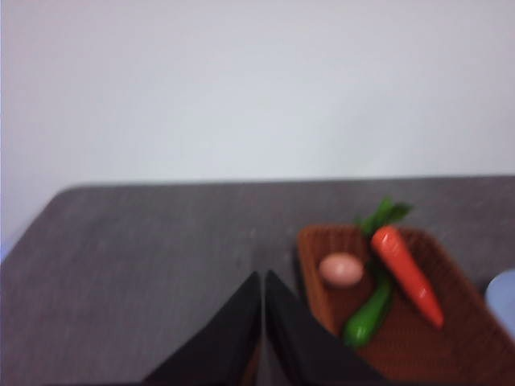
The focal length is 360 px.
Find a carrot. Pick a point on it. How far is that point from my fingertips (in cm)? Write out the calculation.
Where the fingertips would meet: pixel (266, 281), depth: about 12.3 cm
Carrot: pixel (389, 244), depth: about 49.4 cm
Forward = object depth - fingertip depth = 49.4 - 12.3 = 37.1 cm
Right of the fingertips: about 16.8 cm
Down from the fingertips: about 4.0 cm
Total distance = sqrt(forward^2 + right^2 + down^2) = sqrt(37.1^2 + 16.8^2 + 4.0^2) = 40.9 cm
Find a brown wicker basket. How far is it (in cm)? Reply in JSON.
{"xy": [472, 351], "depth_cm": 39.2}
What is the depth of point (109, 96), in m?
0.699
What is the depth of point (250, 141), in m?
0.775
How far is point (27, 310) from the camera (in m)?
0.465
